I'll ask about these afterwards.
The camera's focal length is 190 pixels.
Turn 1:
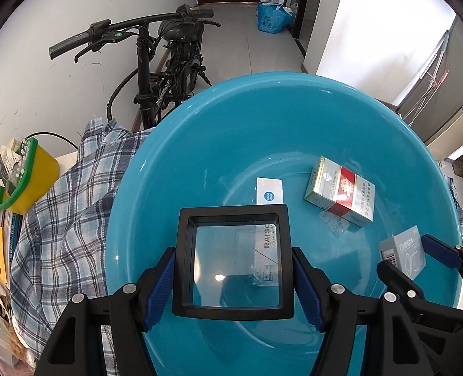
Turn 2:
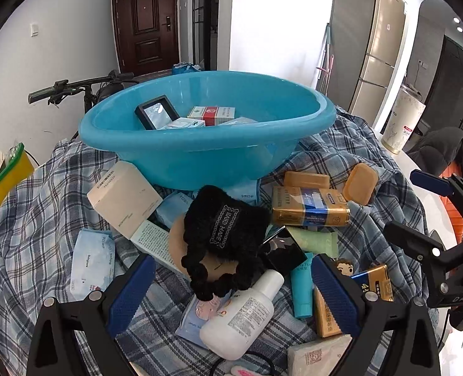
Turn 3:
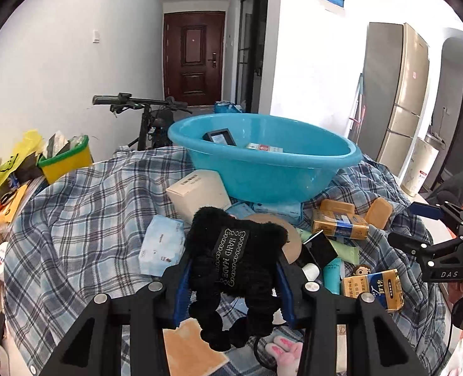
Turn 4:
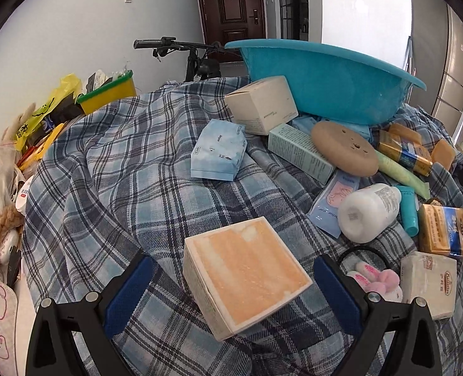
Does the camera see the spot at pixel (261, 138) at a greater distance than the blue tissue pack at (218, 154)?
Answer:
yes
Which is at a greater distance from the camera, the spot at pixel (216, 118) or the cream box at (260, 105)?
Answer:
spot at pixel (216, 118)
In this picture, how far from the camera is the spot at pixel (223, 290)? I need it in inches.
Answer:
2.9
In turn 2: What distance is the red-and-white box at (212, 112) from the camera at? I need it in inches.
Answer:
13.8
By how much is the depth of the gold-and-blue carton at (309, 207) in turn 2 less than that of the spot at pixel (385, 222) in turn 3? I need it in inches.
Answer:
2.6
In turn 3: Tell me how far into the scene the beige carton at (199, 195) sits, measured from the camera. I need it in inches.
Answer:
9.4
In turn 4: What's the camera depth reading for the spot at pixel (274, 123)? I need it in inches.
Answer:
8.3
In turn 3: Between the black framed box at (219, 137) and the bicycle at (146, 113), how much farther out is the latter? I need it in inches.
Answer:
10.4
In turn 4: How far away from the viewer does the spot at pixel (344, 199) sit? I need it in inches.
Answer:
4.9
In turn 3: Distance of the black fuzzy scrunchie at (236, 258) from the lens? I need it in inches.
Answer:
3.7
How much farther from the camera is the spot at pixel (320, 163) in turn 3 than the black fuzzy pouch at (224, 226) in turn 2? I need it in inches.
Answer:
2.3
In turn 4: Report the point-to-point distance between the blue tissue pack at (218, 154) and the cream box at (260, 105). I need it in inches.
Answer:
3.0
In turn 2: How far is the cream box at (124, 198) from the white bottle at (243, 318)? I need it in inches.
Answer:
5.9
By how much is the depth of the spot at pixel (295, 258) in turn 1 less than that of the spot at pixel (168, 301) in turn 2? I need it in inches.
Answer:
2.2
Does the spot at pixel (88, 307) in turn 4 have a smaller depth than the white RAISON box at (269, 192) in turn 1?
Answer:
yes
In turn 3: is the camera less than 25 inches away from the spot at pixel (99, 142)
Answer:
no
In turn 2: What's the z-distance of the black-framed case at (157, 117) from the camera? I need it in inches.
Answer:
12.6
